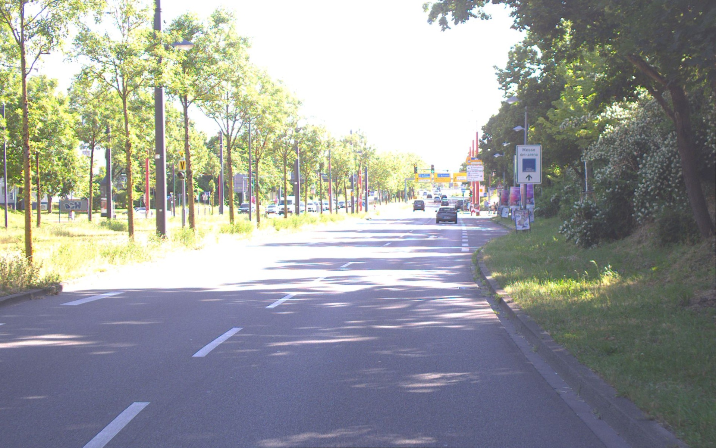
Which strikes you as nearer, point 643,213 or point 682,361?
point 682,361

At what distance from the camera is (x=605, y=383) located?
398 inches

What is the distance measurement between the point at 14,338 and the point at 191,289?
27.3 ft

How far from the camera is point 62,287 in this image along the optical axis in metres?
21.0

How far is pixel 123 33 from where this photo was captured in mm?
34075

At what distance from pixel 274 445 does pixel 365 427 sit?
0.91 meters

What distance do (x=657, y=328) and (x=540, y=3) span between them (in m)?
11.5

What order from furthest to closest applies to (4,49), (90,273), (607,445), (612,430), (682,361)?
(4,49) → (90,273) → (682,361) → (612,430) → (607,445)

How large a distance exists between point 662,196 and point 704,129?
20.2 feet

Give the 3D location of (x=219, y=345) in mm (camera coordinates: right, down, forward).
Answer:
(-1471, 1355, 13817)

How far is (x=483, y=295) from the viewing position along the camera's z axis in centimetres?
2136

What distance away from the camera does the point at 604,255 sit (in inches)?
1123

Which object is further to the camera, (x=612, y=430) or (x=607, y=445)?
(x=612, y=430)

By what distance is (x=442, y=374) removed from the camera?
1164 centimetres

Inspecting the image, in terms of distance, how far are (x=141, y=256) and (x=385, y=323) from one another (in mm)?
13443

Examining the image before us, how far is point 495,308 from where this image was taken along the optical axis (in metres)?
18.9

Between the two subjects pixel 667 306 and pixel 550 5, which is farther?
pixel 550 5

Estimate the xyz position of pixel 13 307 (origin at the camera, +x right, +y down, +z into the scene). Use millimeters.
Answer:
(-4891, 1250, 18283)

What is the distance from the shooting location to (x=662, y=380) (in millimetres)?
9778

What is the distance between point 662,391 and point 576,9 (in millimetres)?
13676

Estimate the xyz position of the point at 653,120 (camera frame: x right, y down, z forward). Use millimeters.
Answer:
(7248, -2403, 31077)

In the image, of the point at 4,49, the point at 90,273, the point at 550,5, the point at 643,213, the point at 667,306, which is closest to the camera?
the point at 667,306

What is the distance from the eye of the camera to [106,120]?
7220cm
